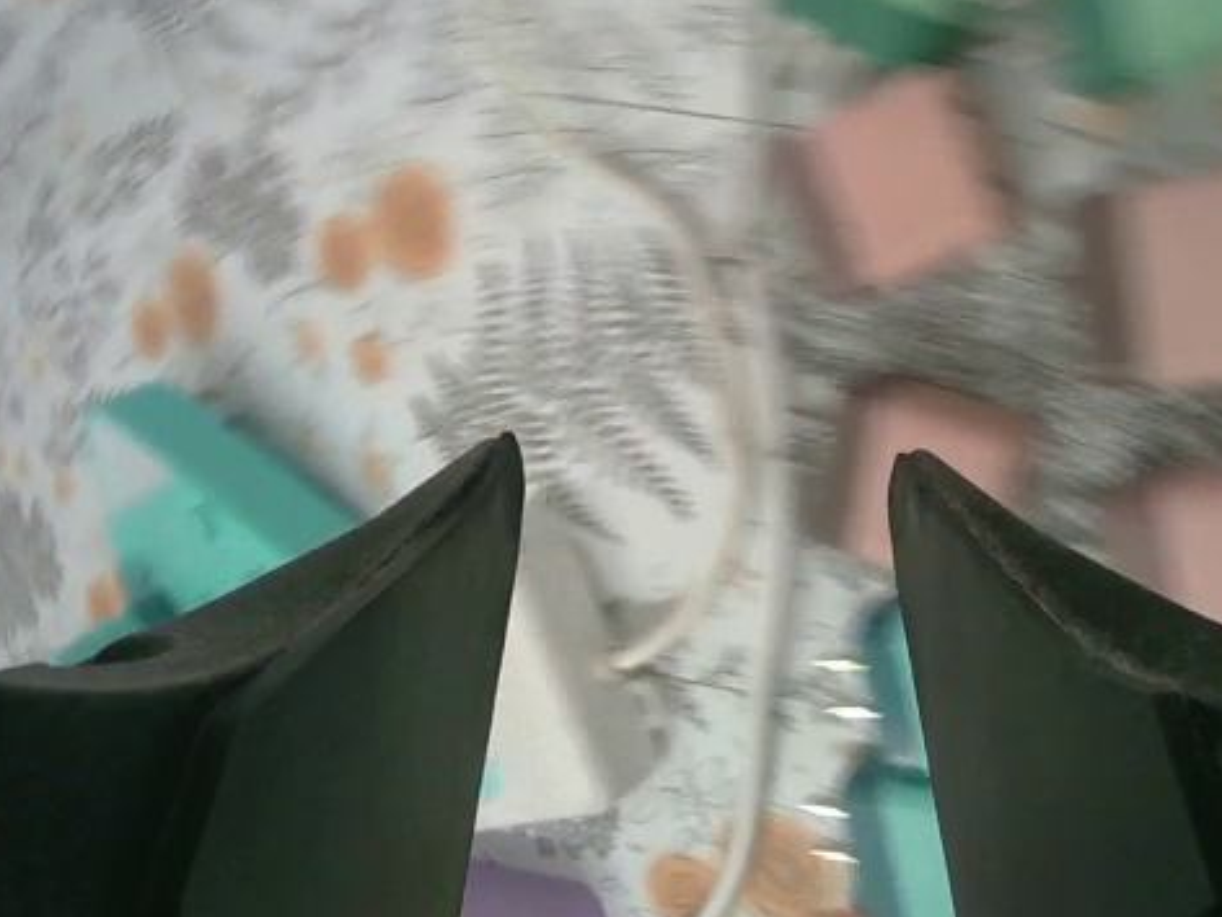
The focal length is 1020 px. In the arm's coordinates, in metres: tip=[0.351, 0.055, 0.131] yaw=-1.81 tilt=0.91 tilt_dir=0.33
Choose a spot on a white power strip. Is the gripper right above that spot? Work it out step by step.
White power strip: pixel (570, 744)
Spot straight below the gripper: (986, 362)
Error right in the picture ≈ -0.109 m
Error up in the picture ≈ -0.121 m
Picture right, in the arm's axes = (cos(yaw), sin(yaw)) = (cos(-1.81), sin(-1.81)) = (-0.237, -0.972)
Picture up, in the arm's axes = (-sin(yaw), cos(yaw)) = (0.972, -0.237)
Move = error right × picture right + error up × picture up = -0.109 × (-0.237, -0.972) + (-0.121) × (0.972, -0.237) = (-0.092, 0.135) m
Goal = tip + move = (0.351, 0.055) + (-0.092, 0.135) = (0.259, 0.190) m
Length of the move = √((-0.092)² + 0.135²) = 0.163 m
Lined up (within 0.02 m)? 0.163 ≥ 0.02, so no
